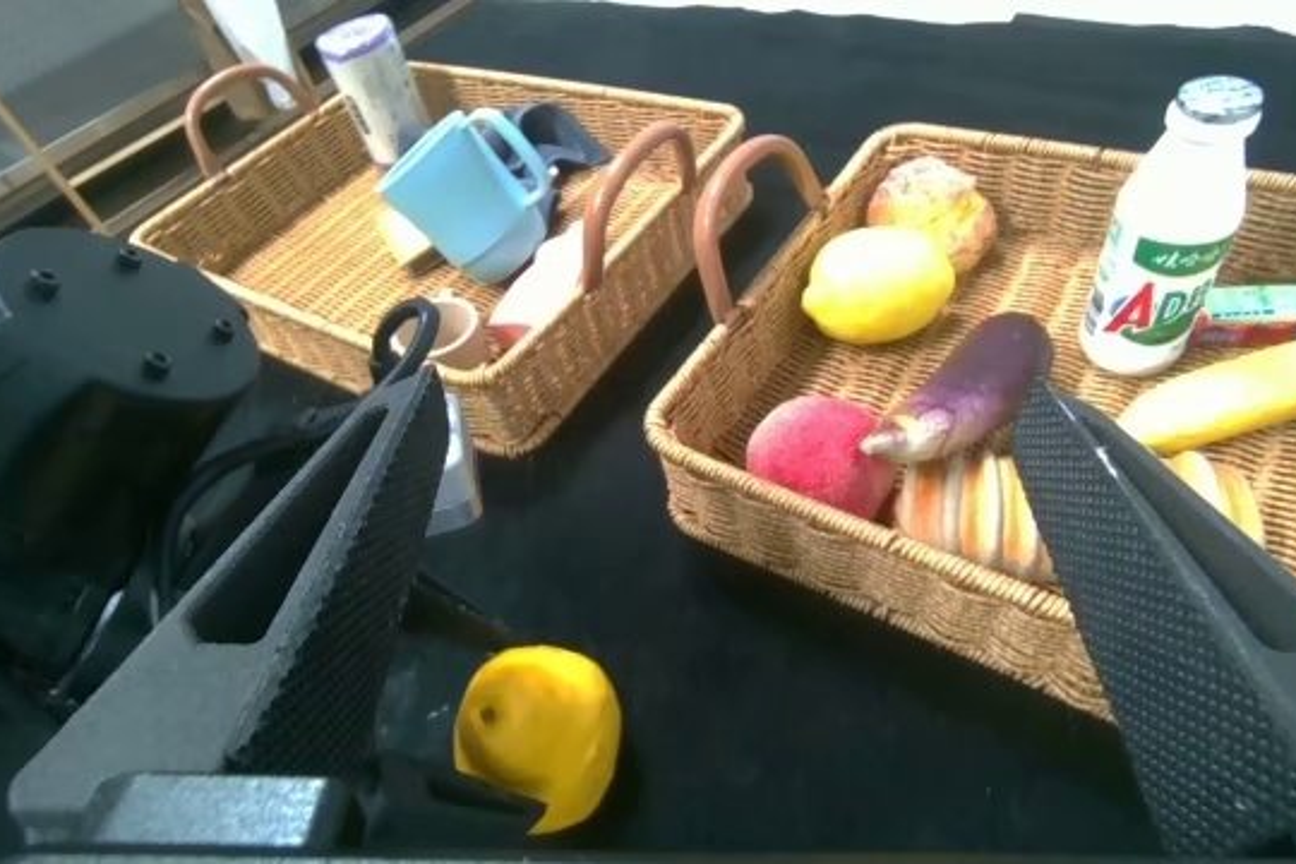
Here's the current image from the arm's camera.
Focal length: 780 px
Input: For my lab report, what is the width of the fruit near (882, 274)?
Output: 3.2 in
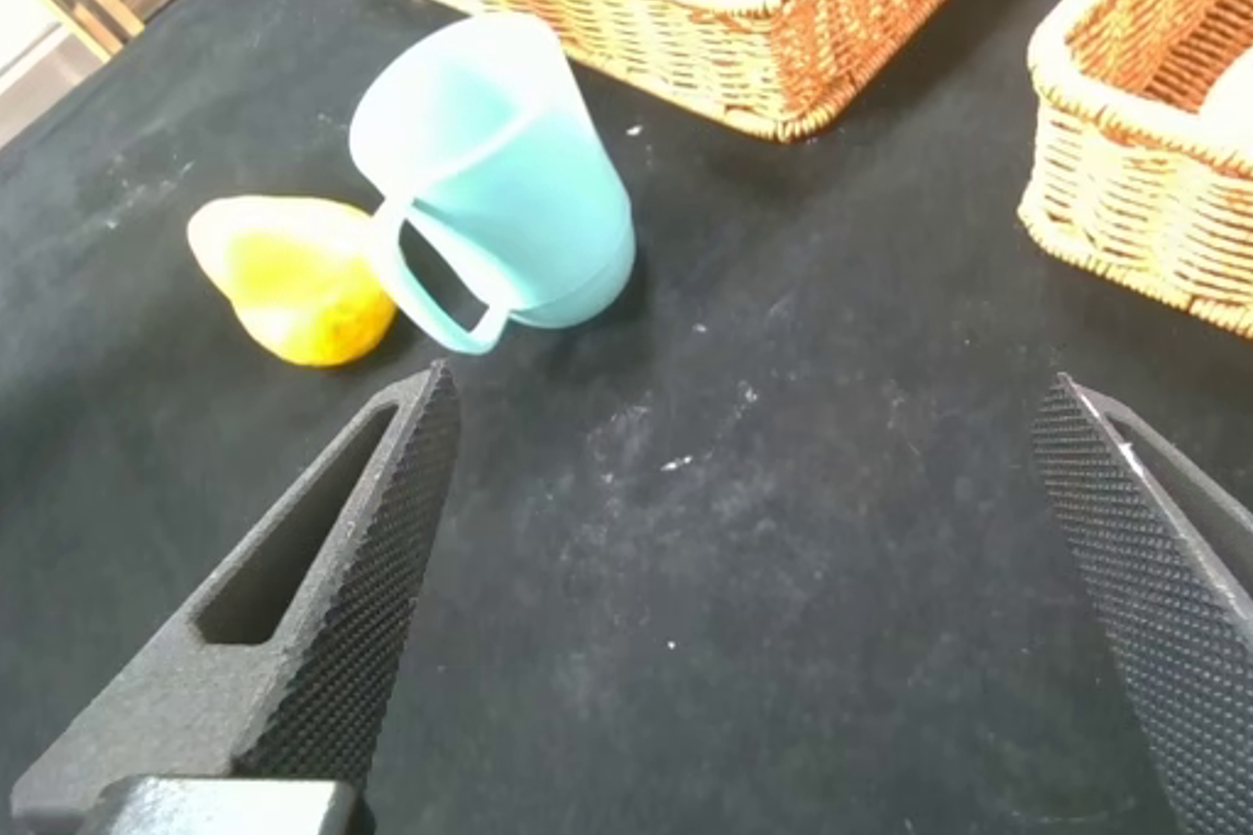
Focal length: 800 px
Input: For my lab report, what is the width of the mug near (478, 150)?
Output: 3.4 in
